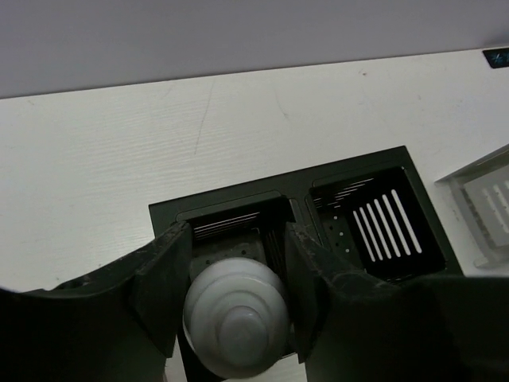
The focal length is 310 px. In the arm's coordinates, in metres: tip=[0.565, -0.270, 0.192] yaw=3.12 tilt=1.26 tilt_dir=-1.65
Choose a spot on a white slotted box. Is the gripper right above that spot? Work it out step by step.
White slotted box: at (487, 199)
Spot straight below the gripper: (213, 273)
Error right in the image ≈ 0.284 m
Error up in the image ≈ 0.077 m
Image right, in the arm's axes = (cos(yaw), sin(yaw)) = (cos(3.12), sin(3.12)) = (-1.000, 0.022)
Image up, in the arm's axes = (-sin(yaw), cos(yaw)) = (-0.022, -1.000)
Move = error right * image right + error up * image up = 0.284 * (-1.000, 0.022) + 0.077 * (-0.022, -1.000) = (-0.286, -0.071) m
Goal = tip + move = (0.565, -0.270) + (-0.286, -0.071) = (0.279, -0.341) m
Distance to move = sqrt((-0.286)^2 + (-0.071)^2) = 0.295 m
Lined up (within 0.02 m)? 0.295 >= 0.02, so no
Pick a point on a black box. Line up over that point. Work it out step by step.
Black box: at (374, 171)
Spot straight below the gripper: (213, 273)
Error right in the image ≈ 0.101 m
Error up in the image ≈ 0.056 m
Image right, in the arm's axes = (cos(yaw), sin(yaw)) = (cos(3.12), sin(3.12)) = (-1.000, 0.022)
Image up, in the arm's axes = (-sin(yaw), cos(yaw)) = (-0.022, -1.000)
Move = error right * image right + error up * image up = 0.101 * (-1.000, 0.022) + 0.056 * (-0.022, -1.000) = (-0.102, -0.054) m
Goal = tip + move = (0.565, -0.270) + (-0.102, -0.054) = (0.463, -0.324) m
Distance to move = sqrt((-0.102)^2 + (-0.054)^2) = 0.115 m
Lined up to begin with (within 0.02 m)? 0.115 >= 0.02, so no
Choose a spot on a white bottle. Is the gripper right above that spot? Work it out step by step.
White bottle: at (236, 314)
Spot straight below the gripper: (213, 273)
Error right in the image ≈ -0.004 m
Error up in the image ≈ -0.039 m
Image right, in the arm's axes = (cos(yaw), sin(yaw)) = (cos(3.12), sin(3.12)) = (-1.000, 0.022)
Image up, in the arm's axes = (-sin(yaw), cos(yaw)) = (-0.022, -1.000)
Move = error right * image right + error up * image up = -0.004 * (-1.000, 0.022) + (-0.039) * (-0.022, -1.000) = (0.005, 0.039) m
Goal = tip + move = (0.565, -0.270) + (0.005, 0.039) = (0.570, -0.231) m
Distance to move = sqrt(0.005^2 + 0.039^2) = 0.039 m
Lined up (within 0.02 m)? 0.039 >= 0.02, so no
